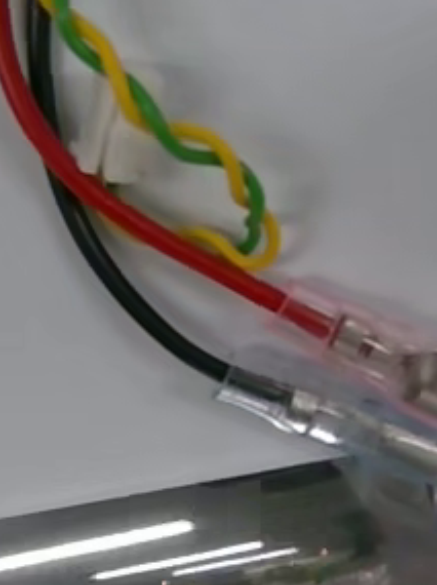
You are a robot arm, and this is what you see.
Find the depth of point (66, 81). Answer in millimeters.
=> The depth is 67mm.
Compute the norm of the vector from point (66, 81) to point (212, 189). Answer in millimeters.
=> The distance is about 14mm.
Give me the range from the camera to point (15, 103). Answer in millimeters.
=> 63mm or so.
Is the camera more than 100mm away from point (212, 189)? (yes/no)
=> No
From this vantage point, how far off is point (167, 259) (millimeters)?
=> The depth is 72mm.
